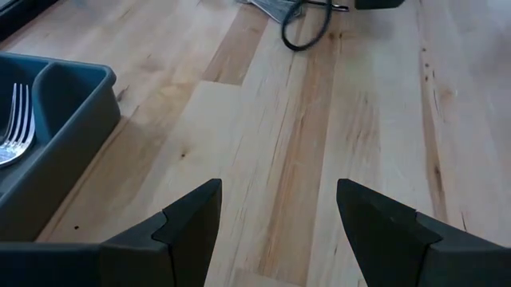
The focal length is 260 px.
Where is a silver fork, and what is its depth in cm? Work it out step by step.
Position in the image: (18, 139)
Edges: (12, 163), (29, 89)
Apparent size = sqrt((29 - 12)^2 + (163 - 89)^2) = 76 px
Real size: about 6.5 cm
Depth = focal length * real size / apparent size = 260 * 6.5 / 76 = 22.2 cm
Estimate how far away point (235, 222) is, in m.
0.18
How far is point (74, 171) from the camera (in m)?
0.20
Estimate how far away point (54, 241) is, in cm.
17.3
